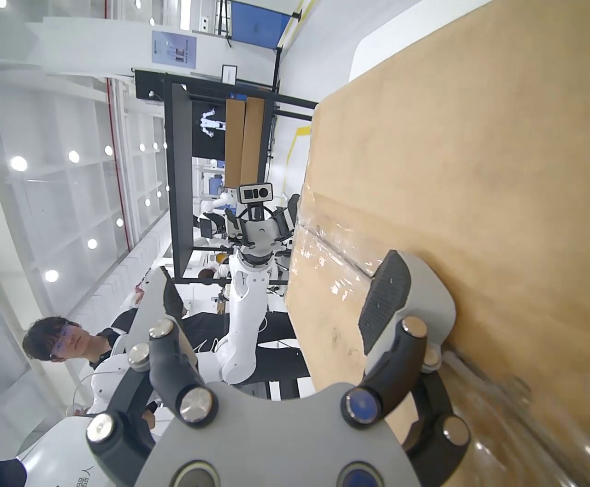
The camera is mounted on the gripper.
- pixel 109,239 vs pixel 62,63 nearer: Pixel 62,63
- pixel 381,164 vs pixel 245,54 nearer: Pixel 381,164
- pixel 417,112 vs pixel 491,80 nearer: Pixel 491,80
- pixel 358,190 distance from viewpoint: 0.16 metres
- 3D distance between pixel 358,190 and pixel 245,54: 3.97 metres
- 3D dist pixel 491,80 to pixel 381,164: 0.06 metres
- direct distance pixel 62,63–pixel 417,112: 4.82 metres
